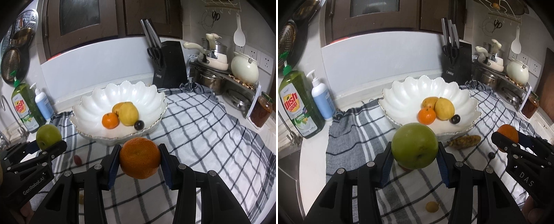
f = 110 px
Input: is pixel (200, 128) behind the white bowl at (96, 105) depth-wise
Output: no
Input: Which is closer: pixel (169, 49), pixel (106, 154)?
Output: pixel (106, 154)
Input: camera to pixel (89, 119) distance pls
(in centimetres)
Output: about 31.9 cm
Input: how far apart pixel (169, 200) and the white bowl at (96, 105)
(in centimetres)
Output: about 36.7 cm
